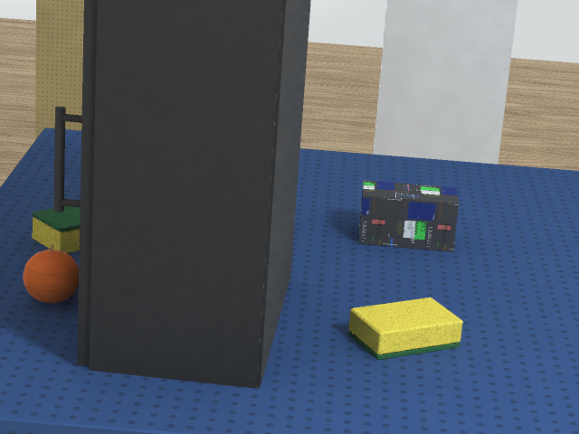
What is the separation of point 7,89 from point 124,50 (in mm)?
3969

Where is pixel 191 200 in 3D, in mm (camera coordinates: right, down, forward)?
(-102, -17, 1506)

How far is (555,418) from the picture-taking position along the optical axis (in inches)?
61.17

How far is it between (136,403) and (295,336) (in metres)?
0.254

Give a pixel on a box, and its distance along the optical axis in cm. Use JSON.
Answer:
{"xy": [408, 215], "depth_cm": 198.4}

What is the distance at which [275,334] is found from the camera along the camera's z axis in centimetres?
170.7

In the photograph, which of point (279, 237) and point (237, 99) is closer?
point (237, 99)

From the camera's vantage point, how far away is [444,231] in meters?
1.988

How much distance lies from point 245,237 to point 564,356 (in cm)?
43.8

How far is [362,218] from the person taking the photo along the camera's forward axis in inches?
78.31

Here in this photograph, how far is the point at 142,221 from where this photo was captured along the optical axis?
1520 mm

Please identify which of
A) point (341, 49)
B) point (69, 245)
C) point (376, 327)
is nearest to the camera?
point (376, 327)

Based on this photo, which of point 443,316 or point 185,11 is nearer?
point 185,11

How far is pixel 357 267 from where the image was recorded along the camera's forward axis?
1922mm

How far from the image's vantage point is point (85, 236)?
5.042 feet

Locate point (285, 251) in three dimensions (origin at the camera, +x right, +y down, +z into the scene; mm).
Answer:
(-5, 42, 1744)

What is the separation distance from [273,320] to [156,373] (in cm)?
16.4

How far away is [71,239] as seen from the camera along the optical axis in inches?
74.52
